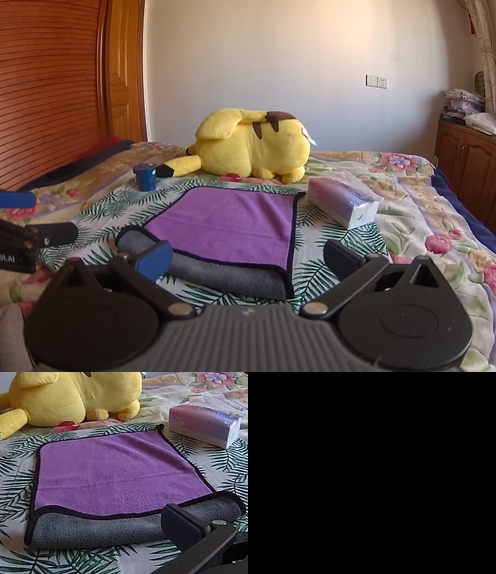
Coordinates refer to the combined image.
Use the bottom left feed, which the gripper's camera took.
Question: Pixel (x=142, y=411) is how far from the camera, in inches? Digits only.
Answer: 31.4

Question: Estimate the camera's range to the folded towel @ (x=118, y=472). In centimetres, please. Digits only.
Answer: 46.9

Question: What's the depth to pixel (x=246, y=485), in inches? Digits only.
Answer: 17.1

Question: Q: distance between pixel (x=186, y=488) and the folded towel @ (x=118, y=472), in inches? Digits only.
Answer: 4.9

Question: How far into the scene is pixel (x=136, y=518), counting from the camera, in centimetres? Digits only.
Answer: 35.8

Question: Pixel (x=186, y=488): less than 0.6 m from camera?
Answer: yes

